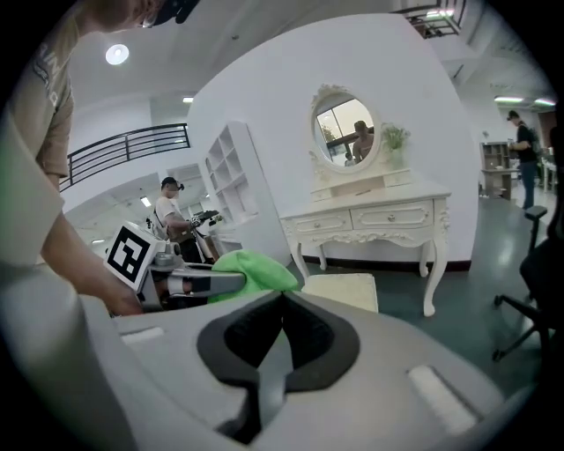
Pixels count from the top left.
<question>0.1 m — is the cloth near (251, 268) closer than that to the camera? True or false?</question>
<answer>false</answer>
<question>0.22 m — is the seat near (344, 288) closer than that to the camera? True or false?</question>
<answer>false</answer>
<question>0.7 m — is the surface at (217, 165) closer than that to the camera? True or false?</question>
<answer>false</answer>
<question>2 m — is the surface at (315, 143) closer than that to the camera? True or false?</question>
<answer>true</answer>
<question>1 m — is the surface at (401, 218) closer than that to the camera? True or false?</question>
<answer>true</answer>
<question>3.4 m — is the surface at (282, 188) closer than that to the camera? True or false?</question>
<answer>true</answer>
